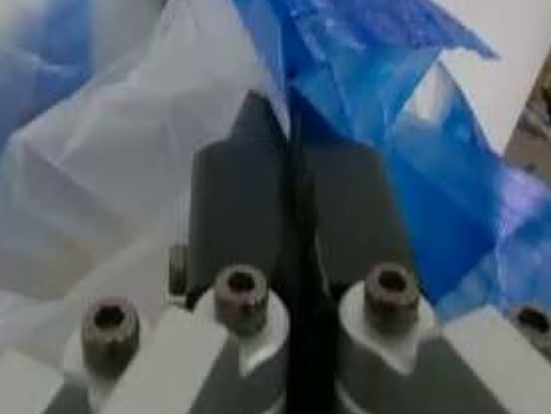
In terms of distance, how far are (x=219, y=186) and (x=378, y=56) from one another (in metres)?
0.045

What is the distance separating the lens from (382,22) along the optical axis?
13.2 centimetres

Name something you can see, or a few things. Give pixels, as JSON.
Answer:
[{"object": "garbage bag", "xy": [182, 104]}]

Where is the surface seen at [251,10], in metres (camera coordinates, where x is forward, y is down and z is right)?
(0.132, -0.031, -0.005)

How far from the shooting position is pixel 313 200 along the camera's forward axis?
0.105 m

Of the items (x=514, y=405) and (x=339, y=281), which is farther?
(x=339, y=281)

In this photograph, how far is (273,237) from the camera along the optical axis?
96 mm

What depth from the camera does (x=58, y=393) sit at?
7.3 cm

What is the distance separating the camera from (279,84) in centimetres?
12.1

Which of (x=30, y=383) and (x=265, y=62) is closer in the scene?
(x=30, y=383)

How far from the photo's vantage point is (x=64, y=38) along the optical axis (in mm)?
287

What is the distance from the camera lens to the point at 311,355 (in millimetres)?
94

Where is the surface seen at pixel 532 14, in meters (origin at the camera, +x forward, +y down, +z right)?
(0.640, -0.142, 0.251)

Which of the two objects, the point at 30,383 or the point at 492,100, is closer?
the point at 30,383

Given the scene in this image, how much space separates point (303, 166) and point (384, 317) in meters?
0.032

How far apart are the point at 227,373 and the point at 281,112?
0.053 meters

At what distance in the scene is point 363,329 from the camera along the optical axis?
0.085 meters
